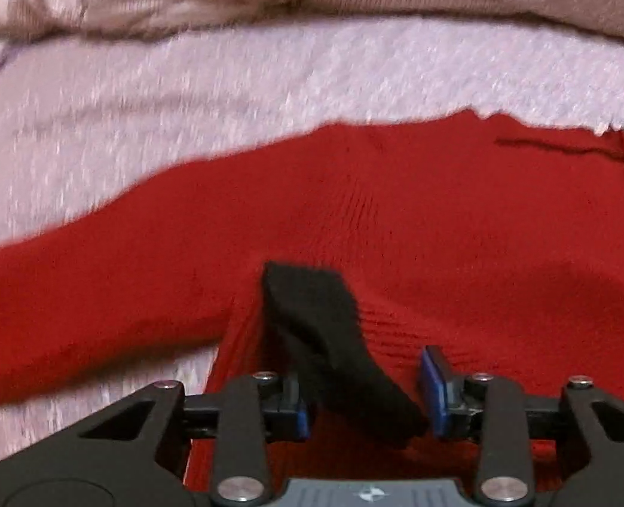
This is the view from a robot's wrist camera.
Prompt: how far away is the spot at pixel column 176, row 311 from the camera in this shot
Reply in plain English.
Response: 20.6 cm, roughly.

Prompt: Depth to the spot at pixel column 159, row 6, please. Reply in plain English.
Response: Close to 51.4 cm.

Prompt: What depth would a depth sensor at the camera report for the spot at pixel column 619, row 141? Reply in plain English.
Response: 31.2 cm, roughly.

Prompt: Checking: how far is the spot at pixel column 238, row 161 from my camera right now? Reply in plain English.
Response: Maybe 29.6 cm.

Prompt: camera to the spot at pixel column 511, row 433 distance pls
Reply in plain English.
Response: Around 7.3 cm.

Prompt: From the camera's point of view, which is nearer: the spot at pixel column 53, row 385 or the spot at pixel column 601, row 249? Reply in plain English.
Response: The spot at pixel column 53, row 385 is closer.

